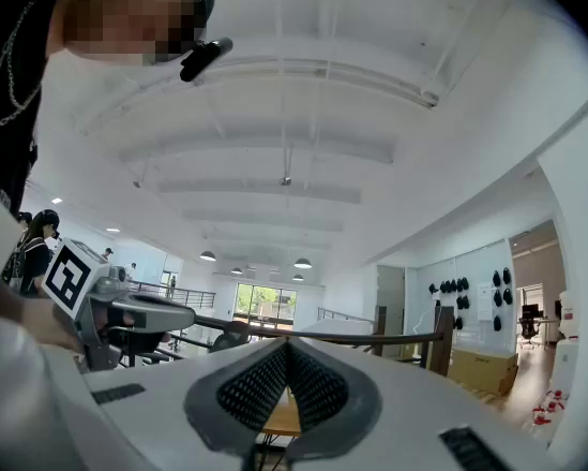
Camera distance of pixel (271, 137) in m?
2.43 metres.
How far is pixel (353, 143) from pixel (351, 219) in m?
2.21 metres.
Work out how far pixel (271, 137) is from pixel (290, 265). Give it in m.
4.33 metres.
